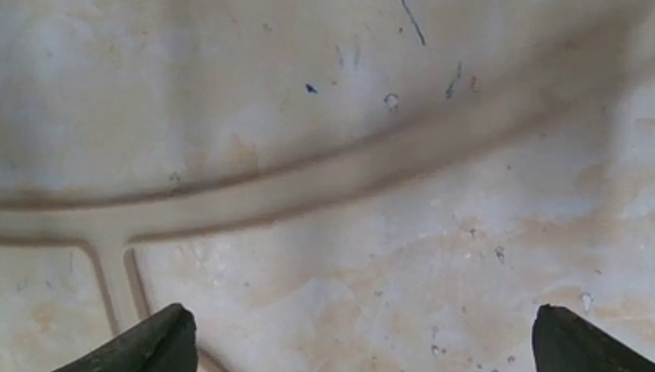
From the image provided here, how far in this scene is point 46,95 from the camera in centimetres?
25.3

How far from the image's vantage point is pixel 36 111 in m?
0.256

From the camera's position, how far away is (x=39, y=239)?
274 mm

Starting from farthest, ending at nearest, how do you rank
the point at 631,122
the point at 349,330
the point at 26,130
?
1. the point at 26,130
2. the point at 349,330
3. the point at 631,122

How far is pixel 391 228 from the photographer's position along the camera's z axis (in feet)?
0.729

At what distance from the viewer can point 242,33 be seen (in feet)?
0.724

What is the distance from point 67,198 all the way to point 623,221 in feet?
0.630

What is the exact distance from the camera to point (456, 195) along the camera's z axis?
0.694 feet

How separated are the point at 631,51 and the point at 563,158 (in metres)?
0.034

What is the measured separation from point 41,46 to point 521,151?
6.44 inches

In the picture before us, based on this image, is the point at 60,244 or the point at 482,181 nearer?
the point at 482,181

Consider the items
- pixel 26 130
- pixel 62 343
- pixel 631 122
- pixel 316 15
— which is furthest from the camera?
pixel 62 343

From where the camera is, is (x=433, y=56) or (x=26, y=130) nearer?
(x=433, y=56)

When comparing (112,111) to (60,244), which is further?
(60,244)

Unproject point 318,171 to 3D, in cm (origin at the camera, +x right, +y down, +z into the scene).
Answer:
(-0.2, -0.4, 22.5)

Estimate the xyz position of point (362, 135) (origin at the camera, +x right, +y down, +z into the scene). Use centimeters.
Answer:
(1.1, -1.5, 21.7)

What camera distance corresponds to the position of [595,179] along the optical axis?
19.6 centimetres

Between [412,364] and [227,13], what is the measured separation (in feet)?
0.420

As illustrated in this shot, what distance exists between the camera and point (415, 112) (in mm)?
209

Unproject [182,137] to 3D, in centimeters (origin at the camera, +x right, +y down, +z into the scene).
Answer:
(-4.7, -1.6, 23.9)

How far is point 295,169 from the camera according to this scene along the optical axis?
0.748 feet

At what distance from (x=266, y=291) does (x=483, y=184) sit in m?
0.086

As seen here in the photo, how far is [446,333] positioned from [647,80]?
10.0cm
